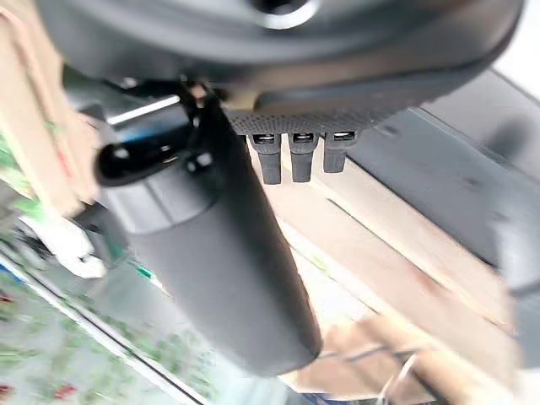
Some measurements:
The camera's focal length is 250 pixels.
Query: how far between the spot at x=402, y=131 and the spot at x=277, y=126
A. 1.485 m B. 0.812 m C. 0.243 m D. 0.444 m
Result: C
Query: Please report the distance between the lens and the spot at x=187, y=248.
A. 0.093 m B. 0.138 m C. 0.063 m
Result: C
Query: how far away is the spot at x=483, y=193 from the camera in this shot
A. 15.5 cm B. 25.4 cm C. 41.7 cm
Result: B
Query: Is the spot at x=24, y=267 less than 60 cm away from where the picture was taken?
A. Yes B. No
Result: B
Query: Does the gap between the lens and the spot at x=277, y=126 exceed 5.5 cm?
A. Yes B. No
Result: A
